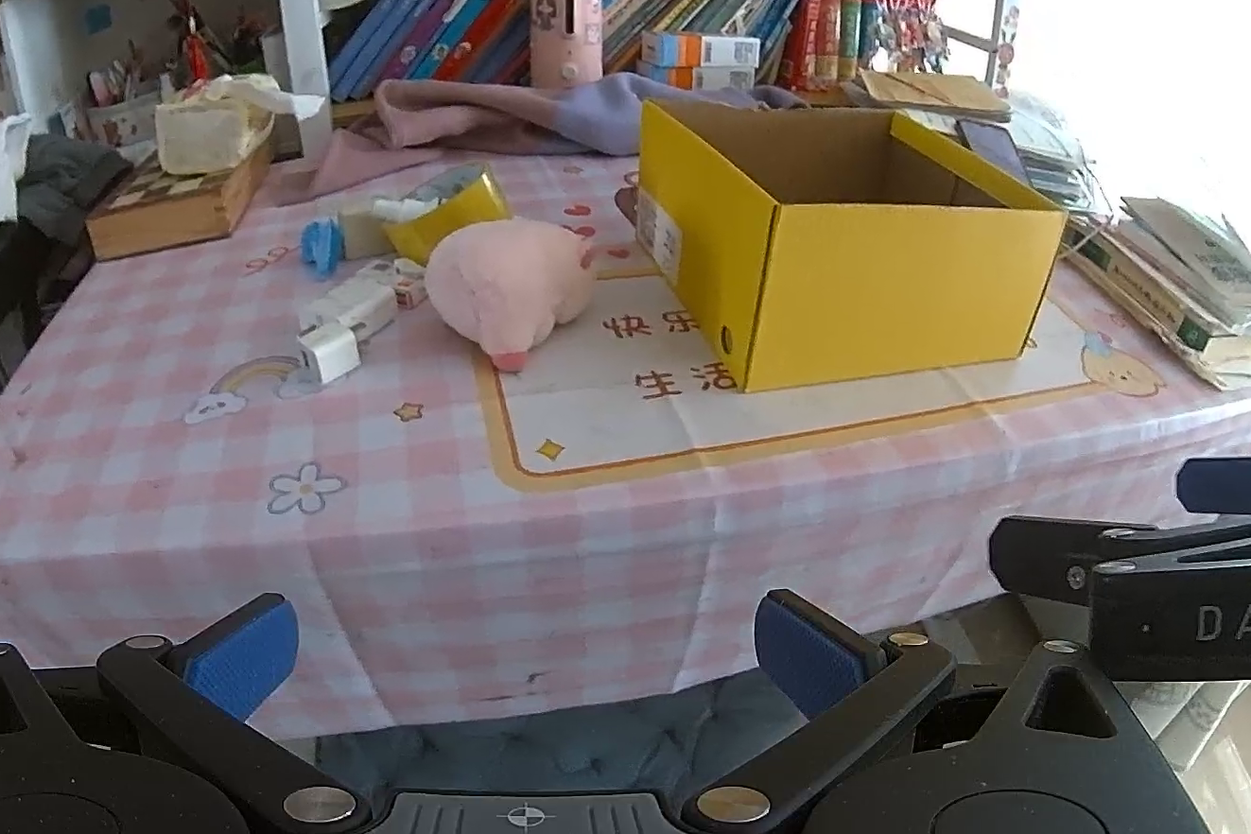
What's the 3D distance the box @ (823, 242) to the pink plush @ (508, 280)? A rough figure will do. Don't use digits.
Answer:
Seventeen centimetres
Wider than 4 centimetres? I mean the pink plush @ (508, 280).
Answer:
Yes
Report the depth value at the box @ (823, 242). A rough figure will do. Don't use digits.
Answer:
Thirty-four centimetres
